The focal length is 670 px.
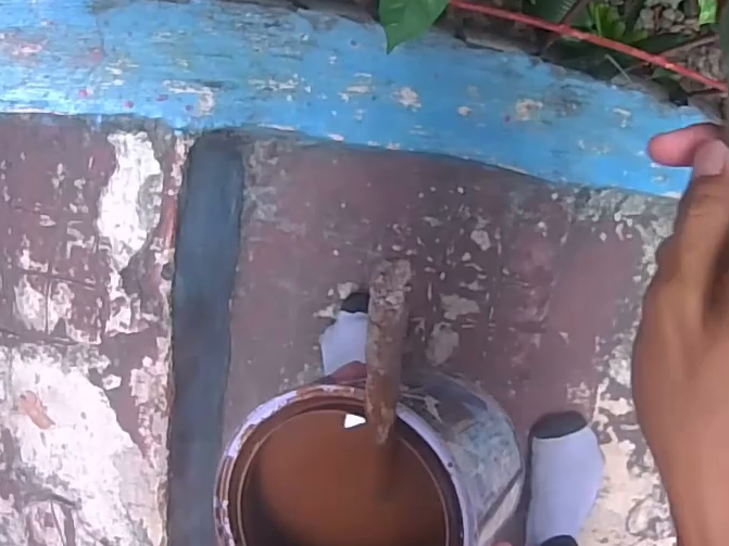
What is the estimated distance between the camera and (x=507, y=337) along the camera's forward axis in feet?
2.56

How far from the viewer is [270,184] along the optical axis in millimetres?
778

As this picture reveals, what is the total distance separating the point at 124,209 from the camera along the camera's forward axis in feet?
1.96

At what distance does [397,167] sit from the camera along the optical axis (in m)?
0.77

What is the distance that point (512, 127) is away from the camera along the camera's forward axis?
692 millimetres

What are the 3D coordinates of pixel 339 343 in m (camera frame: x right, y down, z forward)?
(-0.029, 0.082, 0.770)

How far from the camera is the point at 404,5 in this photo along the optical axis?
0.42 metres

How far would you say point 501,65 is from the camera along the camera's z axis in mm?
672

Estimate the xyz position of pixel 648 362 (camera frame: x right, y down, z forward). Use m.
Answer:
(0.093, 0.028, 0.205)

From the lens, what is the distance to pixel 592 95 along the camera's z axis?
2.323 ft

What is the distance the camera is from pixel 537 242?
74.9 centimetres

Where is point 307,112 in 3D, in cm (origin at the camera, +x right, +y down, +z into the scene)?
(-5.6, -15.4, 62.9)
